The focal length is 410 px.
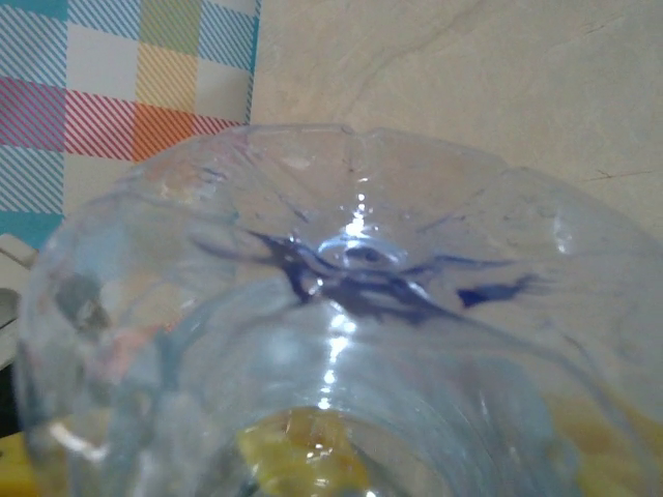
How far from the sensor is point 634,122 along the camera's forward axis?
0.651 feet

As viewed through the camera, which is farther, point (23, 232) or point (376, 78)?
point (23, 232)

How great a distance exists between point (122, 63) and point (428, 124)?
494 mm

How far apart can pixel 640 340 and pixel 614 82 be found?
12.9 cm

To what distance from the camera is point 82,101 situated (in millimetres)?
567

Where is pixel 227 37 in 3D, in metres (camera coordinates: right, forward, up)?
(-0.162, 0.658, 0.346)

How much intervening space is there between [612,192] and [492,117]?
9.2 centimetres

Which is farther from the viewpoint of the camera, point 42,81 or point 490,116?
point 42,81

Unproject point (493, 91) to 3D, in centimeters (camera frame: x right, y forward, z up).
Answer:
(11.0, 26.7, 10.4)

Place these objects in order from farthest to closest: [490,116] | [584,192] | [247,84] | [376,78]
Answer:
[247,84]
[376,78]
[490,116]
[584,192]

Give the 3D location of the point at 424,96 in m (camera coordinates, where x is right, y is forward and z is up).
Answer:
(0.077, 0.321, 0.121)

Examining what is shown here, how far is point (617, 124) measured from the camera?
20.5cm

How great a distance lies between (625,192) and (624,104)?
0.04 metres

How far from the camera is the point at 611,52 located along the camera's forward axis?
8.18 inches

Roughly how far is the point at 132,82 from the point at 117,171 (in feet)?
0.44

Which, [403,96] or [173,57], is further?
[173,57]

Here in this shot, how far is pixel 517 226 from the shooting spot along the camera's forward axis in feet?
0.81

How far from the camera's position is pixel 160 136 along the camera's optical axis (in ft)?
2.06

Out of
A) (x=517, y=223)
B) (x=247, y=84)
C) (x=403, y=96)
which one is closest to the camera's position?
(x=517, y=223)

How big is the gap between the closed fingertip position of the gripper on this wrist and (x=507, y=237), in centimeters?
19.7

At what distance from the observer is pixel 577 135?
22.1 cm

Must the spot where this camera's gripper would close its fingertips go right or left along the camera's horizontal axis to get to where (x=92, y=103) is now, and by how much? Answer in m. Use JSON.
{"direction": "left", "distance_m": 0.335}

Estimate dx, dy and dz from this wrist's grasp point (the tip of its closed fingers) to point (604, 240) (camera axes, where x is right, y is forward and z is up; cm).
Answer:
(14.3, 11.7, 4.0)

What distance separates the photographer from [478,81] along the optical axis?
277 millimetres

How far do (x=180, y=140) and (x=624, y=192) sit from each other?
0.60 meters

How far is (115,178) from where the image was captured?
605mm
